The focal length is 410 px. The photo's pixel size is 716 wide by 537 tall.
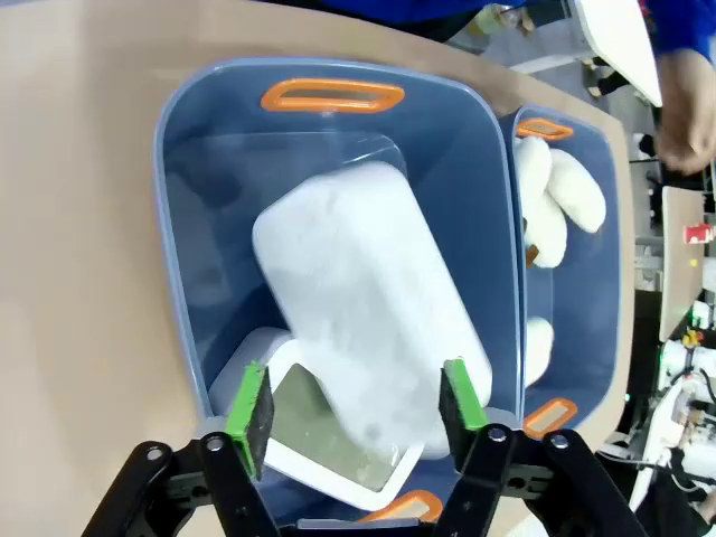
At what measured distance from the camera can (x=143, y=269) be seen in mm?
213

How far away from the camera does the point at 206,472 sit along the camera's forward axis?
8.6cm

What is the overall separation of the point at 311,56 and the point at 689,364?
176.4 cm

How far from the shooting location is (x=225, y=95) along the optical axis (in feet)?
0.547

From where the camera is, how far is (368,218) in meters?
0.177

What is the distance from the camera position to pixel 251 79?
16.0 cm

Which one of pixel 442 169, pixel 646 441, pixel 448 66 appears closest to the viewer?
pixel 442 169

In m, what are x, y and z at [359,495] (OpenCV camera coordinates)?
(0.001, 0.141, 0.235)

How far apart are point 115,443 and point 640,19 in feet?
4.725

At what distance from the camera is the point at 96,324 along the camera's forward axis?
0.198m

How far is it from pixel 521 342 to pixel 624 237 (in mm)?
496

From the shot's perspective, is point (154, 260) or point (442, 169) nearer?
point (154, 260)

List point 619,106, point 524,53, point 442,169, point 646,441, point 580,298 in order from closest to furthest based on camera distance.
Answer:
point 442,169 → point 580,298 → point 646,441 → point 524,53 → point 619,106

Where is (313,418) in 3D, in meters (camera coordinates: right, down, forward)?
(-0.024, 0.080, 0.214)

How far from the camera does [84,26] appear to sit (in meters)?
0.174

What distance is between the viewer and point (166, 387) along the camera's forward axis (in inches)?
8.75

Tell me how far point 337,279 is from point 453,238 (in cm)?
12.9

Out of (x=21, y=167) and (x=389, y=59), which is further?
(x=389, y=59)

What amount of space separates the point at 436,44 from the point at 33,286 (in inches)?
14.75

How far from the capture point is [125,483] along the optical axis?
80 mm

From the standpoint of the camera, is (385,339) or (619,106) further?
(619,106)

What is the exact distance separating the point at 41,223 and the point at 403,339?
0.206 metres

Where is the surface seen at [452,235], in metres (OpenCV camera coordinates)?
(0.068, -0.028, 0.285)
